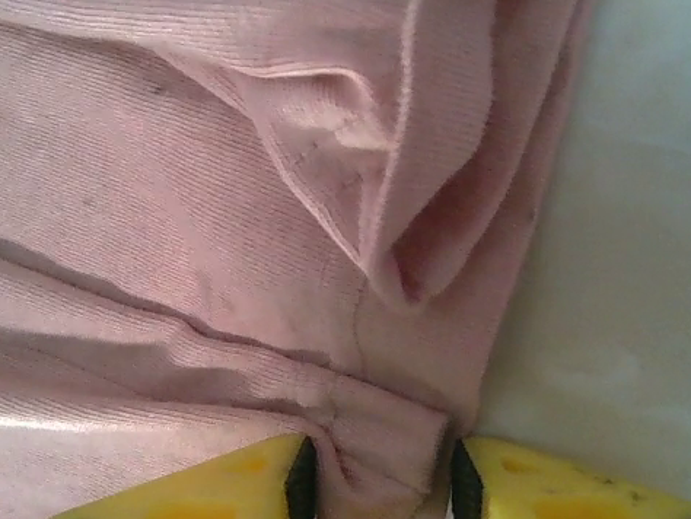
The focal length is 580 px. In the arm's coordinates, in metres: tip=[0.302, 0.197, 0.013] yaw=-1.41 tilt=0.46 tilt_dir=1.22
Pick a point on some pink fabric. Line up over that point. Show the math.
Pink fabric: at (238, 133)
Going straight down, the gripper lands at: (386, 461)
Gap right in the picture ~ -0.023 m
Gap up in the picture ~ 0.052 m
Picture right, in the arm's axes = (cos(yaw), sin(yaw)) = (cos(-1.41), sin(-1.41)) = (0.160, -0.987)
Picture up, in the arm's axes = (-sin(yaw), cos(yaw)) = (0.987, 0.160)
Move = gap right * picture right + gap up * picture up = -0.023 * (0.160, -0.987) + 0.052 * (0.987, 0.160) = (0.048, 0.031) m
Goal = tip + move = (0.302, 0.197) + (0.048, 0.031) = (0.350, 0.228) m
Length of the move = sqrt(0.048**2 + 0.031**2) = 0.057 m
Lined up already (within 0.02 m)? 0.057 >= 0.02, so no
